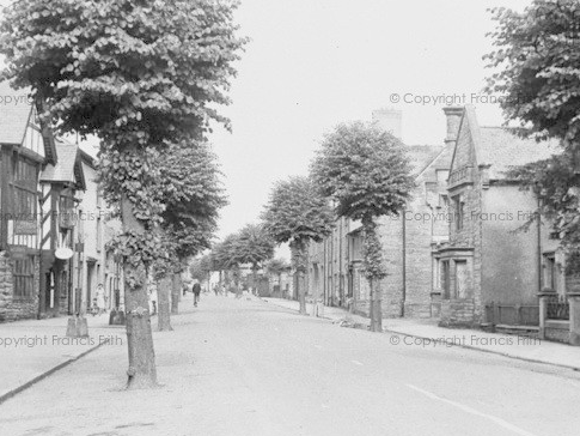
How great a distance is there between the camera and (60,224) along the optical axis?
3997cm

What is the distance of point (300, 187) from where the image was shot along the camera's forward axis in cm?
5479

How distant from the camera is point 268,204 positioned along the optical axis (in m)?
56.2

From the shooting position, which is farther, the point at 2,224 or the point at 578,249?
the point at 2,224

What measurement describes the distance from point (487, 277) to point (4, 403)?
2633cm

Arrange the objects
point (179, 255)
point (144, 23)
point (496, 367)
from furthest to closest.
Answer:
point (179, 255) → point (496, 367) → point (144, 23)

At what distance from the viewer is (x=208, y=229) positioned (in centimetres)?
4302

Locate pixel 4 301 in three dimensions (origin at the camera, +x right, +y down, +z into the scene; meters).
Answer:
(-11.29, 3.28, 34.29)

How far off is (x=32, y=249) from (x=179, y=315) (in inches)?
521

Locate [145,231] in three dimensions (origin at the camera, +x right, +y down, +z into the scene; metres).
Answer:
(-2.36, 0.22, 14.18)

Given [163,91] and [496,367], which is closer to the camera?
[163,91]

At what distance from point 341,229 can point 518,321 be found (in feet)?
108

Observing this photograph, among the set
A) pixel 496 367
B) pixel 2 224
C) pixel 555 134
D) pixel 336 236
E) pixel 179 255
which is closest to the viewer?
pixel 555 134

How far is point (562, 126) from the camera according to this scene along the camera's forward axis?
14856mm

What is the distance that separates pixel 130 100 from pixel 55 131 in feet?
6.70

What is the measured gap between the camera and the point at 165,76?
43.7 ft

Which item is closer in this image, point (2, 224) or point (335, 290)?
point (2, 224)

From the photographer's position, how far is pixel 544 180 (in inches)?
821

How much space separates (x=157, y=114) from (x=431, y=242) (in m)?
35.3

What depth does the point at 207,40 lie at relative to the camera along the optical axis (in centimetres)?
1333

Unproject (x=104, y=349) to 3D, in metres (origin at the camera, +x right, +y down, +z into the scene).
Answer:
(-5.08, 3.59, 23.80)

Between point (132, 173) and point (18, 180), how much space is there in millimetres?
22631

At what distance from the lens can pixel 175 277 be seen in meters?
52.7
